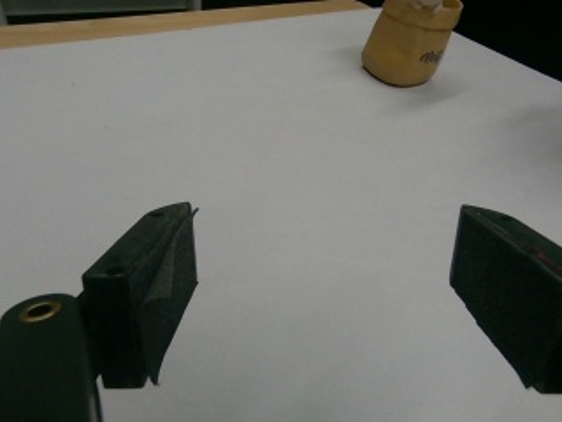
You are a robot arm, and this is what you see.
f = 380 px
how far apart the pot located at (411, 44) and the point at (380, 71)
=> approx. 0.038 meters
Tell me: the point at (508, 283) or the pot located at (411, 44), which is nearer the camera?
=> the point at (508, 283)
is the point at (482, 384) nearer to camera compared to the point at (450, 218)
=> yes
